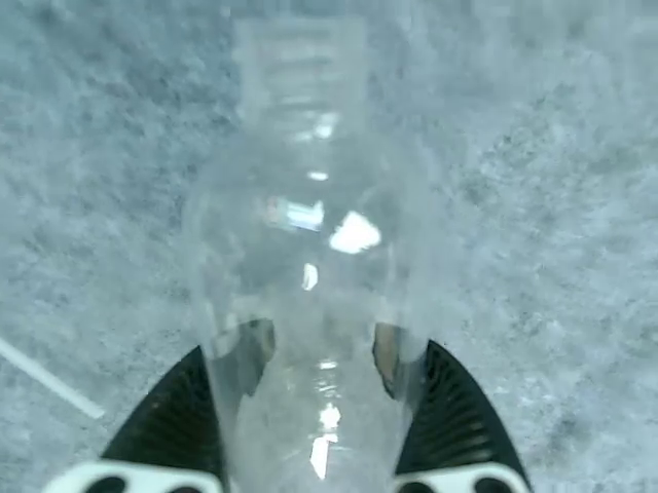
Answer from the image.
If I'm looking through this camera, how far away is the spot at (418, 225)?
Answer:
13.2 cm.
What's the camera's distance to the spot at (454, 321)?
Answer:
13.5 cm.
What's the range from the camera to the spot at (479, 225)?
Answer:
12.3 cm.
Give me the depth of the spot at (499, 34).
Answer:
10.4 cm.
